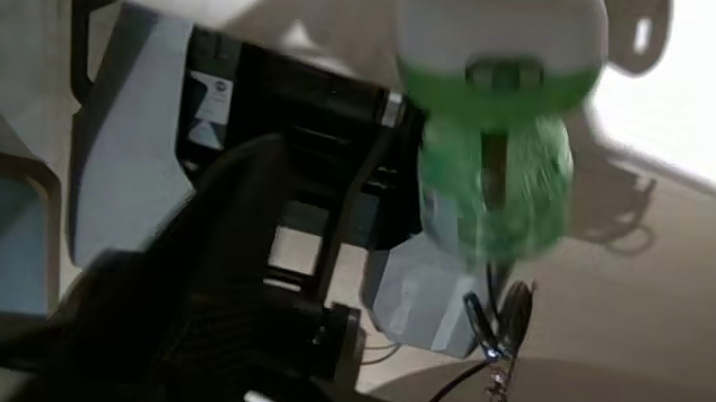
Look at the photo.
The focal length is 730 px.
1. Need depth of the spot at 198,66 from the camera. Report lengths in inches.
about 35.9 inches
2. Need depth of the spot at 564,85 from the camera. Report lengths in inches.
about 6.5 inches
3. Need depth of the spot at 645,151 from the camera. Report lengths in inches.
about 11.4 inches
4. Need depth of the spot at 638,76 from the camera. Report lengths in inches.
about 10.6 inches
